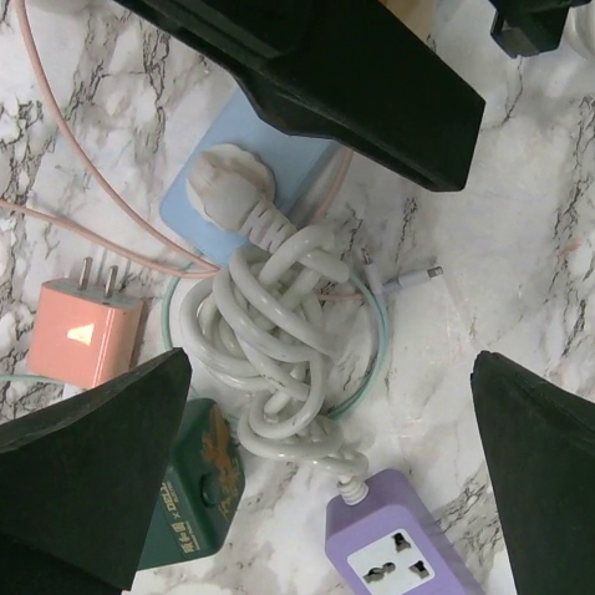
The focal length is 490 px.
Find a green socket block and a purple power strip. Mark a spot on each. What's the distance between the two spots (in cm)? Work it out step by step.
Green socket block: pixel (202, 491), depth ≈ 21.1 cm
Purple power strip: pixel (387, 547), depth ≈ 23.6 cm
Offset across the image ≈ 9.0 cm
Depth offset = 23.6 − 21.1 = 2.5 cm
Distance = √(offset across the image² + depth offset²) = √(9.0² + 2.5²) = 9.3 cm
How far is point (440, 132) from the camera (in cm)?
9.9
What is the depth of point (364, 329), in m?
0.248
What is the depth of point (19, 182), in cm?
23.2
